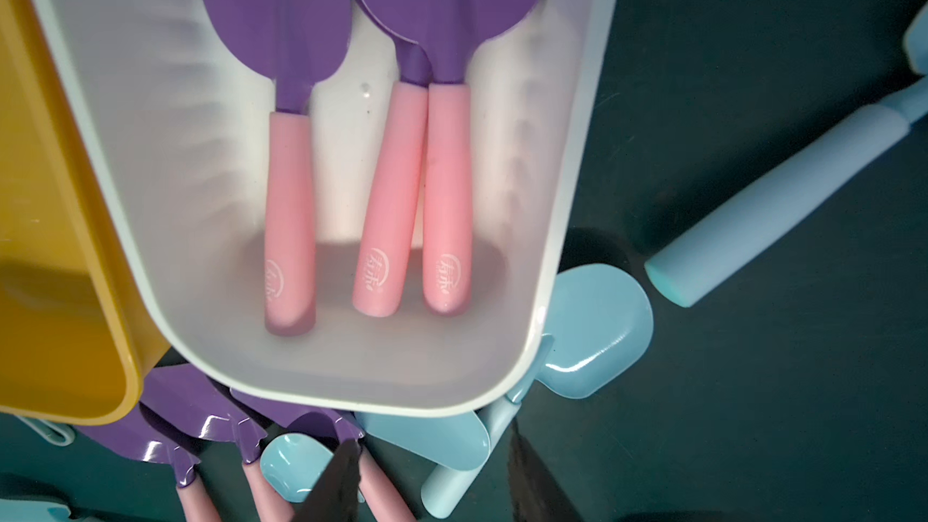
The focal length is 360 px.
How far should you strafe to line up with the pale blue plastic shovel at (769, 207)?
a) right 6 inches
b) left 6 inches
a
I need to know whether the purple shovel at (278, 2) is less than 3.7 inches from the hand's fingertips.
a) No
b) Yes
a
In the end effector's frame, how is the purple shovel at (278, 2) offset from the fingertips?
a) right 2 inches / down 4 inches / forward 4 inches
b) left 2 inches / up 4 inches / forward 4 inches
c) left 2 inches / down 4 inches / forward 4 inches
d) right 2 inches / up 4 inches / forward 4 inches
b
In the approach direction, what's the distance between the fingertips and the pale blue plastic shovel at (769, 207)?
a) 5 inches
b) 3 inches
b
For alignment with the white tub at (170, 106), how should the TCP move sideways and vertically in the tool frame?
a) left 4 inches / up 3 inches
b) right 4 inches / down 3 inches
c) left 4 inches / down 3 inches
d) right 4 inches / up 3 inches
a
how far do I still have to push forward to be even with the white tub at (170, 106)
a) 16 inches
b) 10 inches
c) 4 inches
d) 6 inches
c
